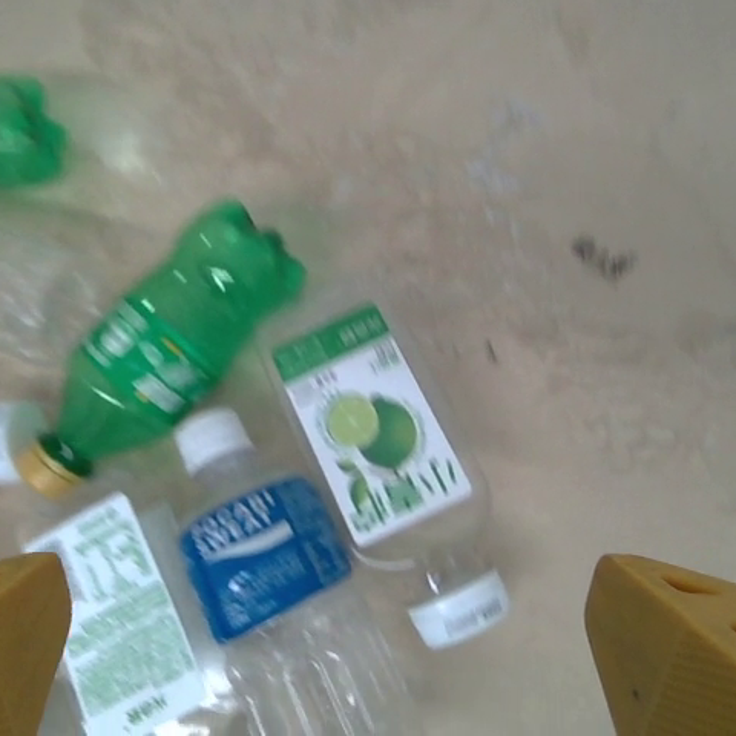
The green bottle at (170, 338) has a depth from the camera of 26 centimeters.
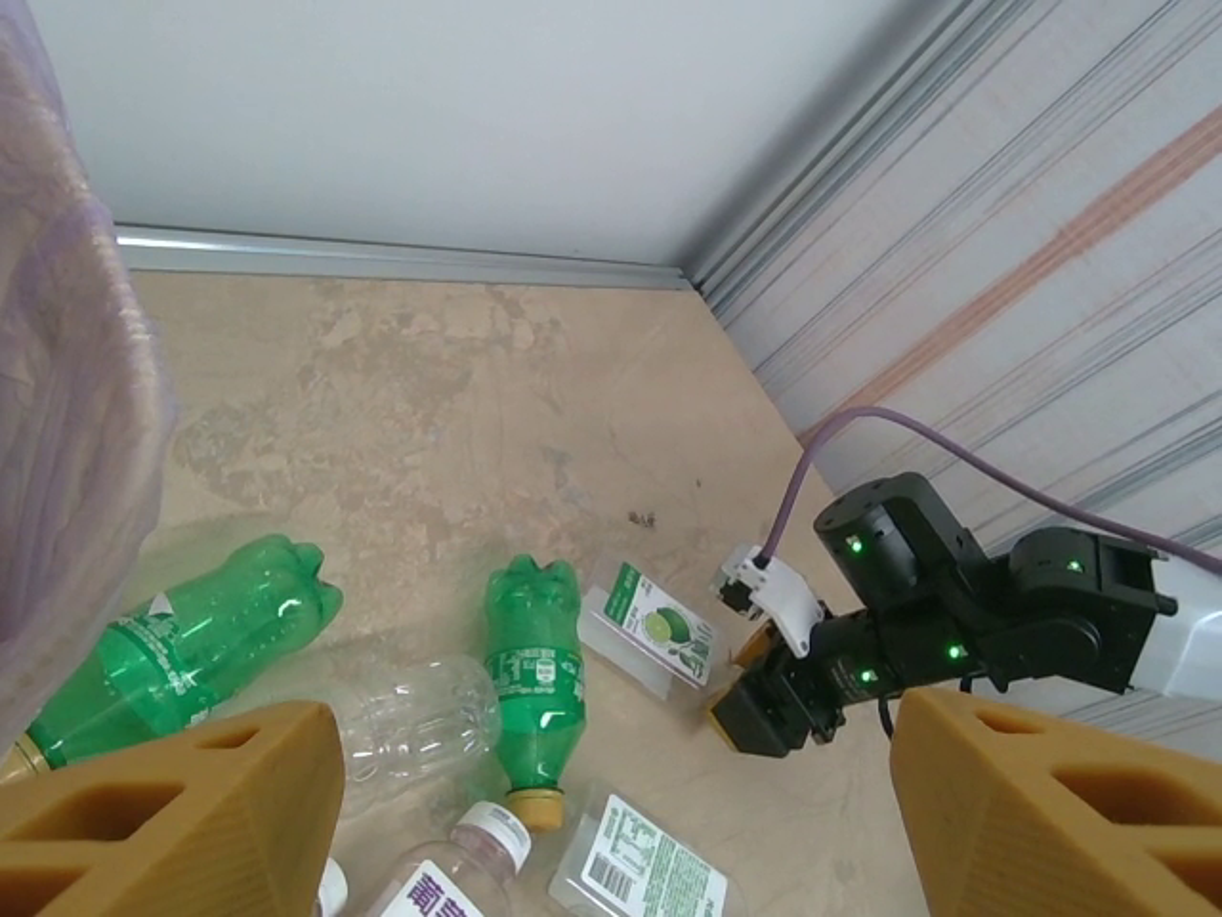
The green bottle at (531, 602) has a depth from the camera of 47 centimeters.
